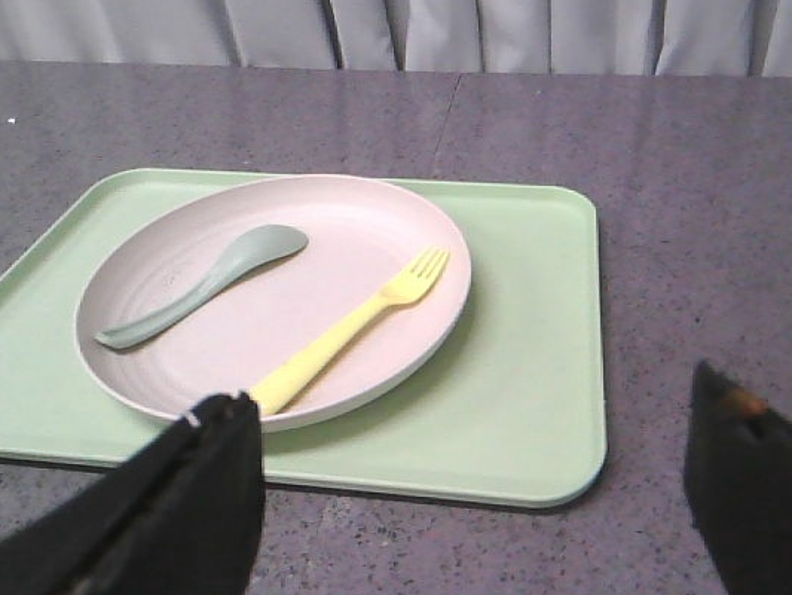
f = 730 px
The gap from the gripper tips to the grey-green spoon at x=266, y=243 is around 0.38 metres.
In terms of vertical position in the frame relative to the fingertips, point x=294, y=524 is further down.
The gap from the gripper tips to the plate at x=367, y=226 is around 0.39 metres.
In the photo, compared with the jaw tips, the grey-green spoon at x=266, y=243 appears higher.
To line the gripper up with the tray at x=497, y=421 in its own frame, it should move 0.02 metres right and 0.14 metres down.
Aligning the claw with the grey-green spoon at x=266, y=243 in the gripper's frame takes 0.13 metres left and 0.10 metres down.
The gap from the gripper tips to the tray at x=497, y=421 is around 0.26 metres.
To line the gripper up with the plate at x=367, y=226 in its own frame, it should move 0.07 metres left and 0.10 metres down.
